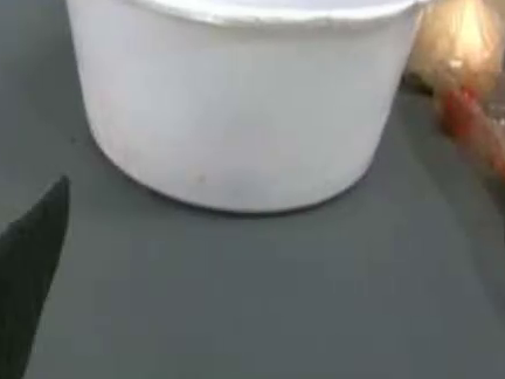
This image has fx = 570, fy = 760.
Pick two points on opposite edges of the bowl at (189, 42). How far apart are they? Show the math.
Actual span ≈ 18.1 cm
Opposite edges: (69, 23), (399, 77)
Span in pixels = √((399 − 69)² + (77 − 23)²) = 334 px
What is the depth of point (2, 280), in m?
0.10
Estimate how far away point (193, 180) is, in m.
0.31
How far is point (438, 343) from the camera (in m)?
0.26
